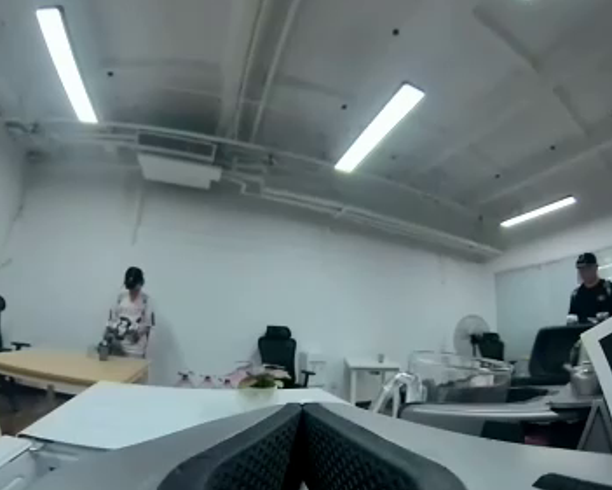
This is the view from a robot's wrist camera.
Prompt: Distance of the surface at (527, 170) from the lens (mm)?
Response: 3679 mm from the camera.

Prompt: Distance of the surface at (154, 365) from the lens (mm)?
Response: 2654 mm from the camera.

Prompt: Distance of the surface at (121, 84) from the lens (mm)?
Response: 2339 mm from the camera.

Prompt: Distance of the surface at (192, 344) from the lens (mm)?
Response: 2905 mm from the camera.

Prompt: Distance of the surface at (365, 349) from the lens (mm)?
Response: 3707 mm from the camera.

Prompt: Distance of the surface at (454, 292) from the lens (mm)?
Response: 4740 mm from the camera.

